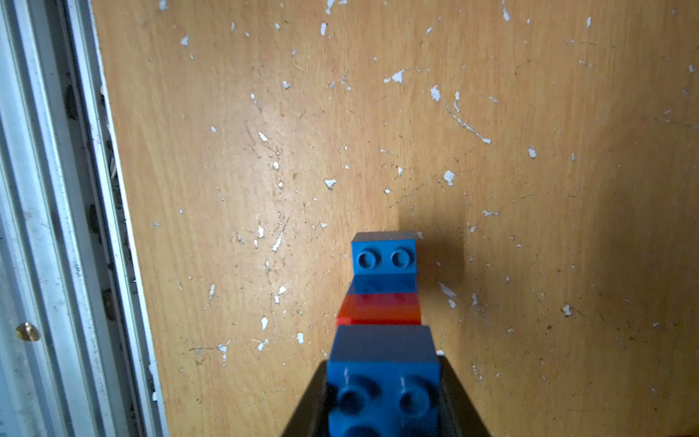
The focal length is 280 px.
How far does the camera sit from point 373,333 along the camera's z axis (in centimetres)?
9.0

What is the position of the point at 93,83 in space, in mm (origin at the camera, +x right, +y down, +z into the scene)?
(-192, -95, 230)

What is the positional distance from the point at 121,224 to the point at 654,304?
0.389m

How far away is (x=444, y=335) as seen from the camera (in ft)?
0.632

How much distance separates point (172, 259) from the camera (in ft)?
0.732

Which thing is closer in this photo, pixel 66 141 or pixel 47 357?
pixel 66 141

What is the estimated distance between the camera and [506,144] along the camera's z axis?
161 millimetres

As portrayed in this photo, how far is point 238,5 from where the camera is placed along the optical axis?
177 millimetres

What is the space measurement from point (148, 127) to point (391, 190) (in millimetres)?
171

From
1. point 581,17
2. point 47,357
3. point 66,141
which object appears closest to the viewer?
point 581,17

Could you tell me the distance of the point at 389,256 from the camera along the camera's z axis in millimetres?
131

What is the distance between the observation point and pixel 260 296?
215 mm

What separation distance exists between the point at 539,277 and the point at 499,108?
0.102 metres

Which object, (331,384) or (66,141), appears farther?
(66,141)

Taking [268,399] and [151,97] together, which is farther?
[268,399]

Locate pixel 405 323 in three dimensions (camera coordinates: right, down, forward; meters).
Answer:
(0.020, 0.034, 0.097)

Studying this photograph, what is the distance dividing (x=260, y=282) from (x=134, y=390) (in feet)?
0.593

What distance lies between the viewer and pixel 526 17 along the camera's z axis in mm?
147

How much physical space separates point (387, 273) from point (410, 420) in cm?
6.2

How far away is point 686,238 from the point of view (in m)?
0.151

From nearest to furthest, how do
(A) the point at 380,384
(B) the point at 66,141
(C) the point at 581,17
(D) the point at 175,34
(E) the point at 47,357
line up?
1. (A) the point at 380,384
2. (C) the point at 581,17
3. (D) the point at 175,34
4. (B) the point at 66,141
5. (E) the point at 47,357

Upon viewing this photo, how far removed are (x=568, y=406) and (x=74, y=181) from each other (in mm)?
390

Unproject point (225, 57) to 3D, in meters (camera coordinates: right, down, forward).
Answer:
(-0.077, -0.095, 0.185)
